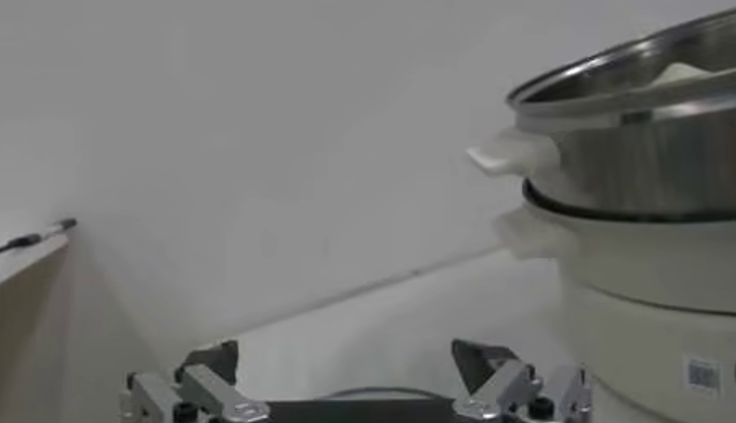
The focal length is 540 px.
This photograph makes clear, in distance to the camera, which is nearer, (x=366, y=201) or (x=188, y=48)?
(x=188, y=48)

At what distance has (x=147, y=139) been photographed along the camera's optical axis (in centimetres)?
65.5

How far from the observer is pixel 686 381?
1.084ft

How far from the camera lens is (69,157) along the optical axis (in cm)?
65.0

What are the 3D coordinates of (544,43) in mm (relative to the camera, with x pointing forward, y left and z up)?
(672, -211, 203)

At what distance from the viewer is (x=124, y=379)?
0.726 metres

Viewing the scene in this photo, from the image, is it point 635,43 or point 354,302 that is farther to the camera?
point 354,302

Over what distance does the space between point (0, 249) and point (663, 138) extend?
2.218 ft

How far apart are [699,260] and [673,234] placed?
0.065ft

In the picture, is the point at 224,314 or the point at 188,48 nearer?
the point at 188,48

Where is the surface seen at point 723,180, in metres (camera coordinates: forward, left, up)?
(0.276, -0.172, 0.015)

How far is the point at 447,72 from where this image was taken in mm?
670

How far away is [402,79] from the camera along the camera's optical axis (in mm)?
667

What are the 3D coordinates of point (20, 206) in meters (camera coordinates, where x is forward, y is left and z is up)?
(0.658, 0.454, 0.007)

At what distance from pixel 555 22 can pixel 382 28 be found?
8.17 inches

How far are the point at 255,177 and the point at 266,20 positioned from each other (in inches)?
7.49

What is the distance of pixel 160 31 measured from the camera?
62.7cm

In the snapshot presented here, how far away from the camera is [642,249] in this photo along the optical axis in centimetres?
31.9

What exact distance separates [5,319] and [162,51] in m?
0.427

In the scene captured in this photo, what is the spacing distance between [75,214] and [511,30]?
0.596 metres

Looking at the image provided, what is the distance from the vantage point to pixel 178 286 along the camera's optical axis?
2.305 ft

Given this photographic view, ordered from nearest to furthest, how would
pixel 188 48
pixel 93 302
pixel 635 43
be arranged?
pixel 635 43, pixel 188 48, pixel 93 302

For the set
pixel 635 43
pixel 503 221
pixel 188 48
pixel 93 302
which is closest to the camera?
pixel 503 221
